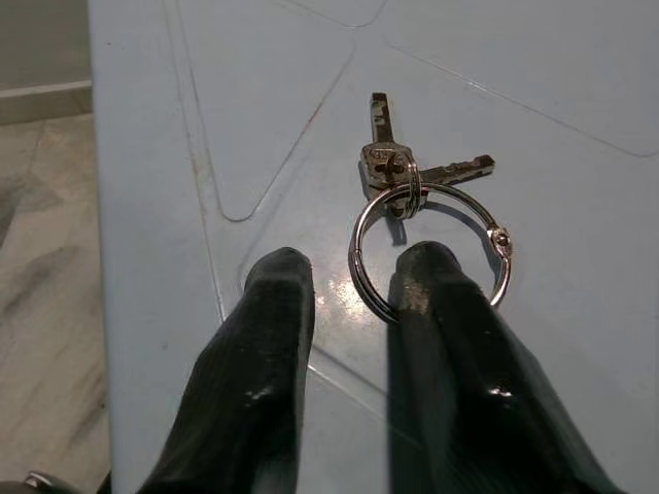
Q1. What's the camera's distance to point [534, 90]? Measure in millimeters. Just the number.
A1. 158

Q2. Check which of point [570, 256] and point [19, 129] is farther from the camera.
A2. point [19, 129]

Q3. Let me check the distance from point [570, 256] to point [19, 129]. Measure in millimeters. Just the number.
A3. 1284

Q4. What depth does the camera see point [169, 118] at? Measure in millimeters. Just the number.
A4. 140

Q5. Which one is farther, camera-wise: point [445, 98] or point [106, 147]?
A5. point [445, 98]

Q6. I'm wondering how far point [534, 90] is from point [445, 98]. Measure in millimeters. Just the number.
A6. 36

